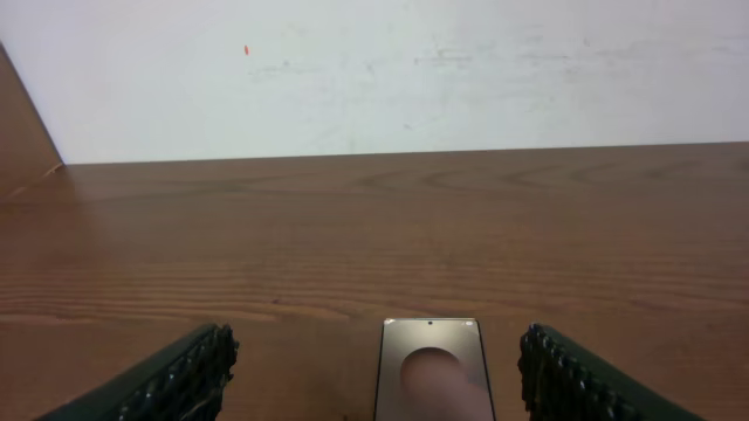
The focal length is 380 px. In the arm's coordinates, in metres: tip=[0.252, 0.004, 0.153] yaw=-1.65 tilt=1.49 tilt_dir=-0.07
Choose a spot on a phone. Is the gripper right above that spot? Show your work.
Phone: pixel (430, 368)
Where the gripper would land: below the image
Error right in the image ≈ 0.032 m
Error up in the image ≈ 0.107 m
Image right, in the arm's axes = (cos(yaw), sin(yaw)) = (cos(-1.65), sin(-1.65)) = (-0.079, -0.997)
Image up, in the arm's axes = (-sin(yaw), cos(yaw)) = (0.997, -0.079)
Move = error right * image right + error up * image up = 0.032 * (-0.079, -0.997) + 0.107 * (0.997, -0.079) = (0.104, -0.040) m
Goal = tip + move = (0.252, 0.004) + (0.104, -0.040) = (0.356, -0.036) m
Length of the move = sqrt(0.104^2 + (-0.040)^2) = 0.111 m
Lined up (within 0.02 m)? 0.111 >= 0.02, so no
